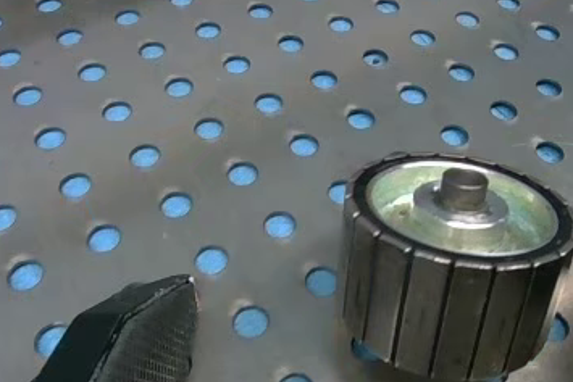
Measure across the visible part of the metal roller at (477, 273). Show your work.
Actual size ~ 3.4 cm
Edge pixels: (344, 244), (559, 291)
Apparent size = sqrt((559 - 344)**2 + (291 - 244)**2) = 220 px
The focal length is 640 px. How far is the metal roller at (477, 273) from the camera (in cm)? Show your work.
Distance from the camera = focal length * actual size / apparent size = 640 * 3.4 / 220 = 9.9 cm
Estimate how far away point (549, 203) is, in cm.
10.5
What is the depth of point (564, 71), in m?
0.16
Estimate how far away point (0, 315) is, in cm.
11.2
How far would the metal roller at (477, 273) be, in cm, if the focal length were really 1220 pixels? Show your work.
Distance from the camera = focal length * actual size / apparent size = 1220 * 3.4 / 220 = 18.9 cm
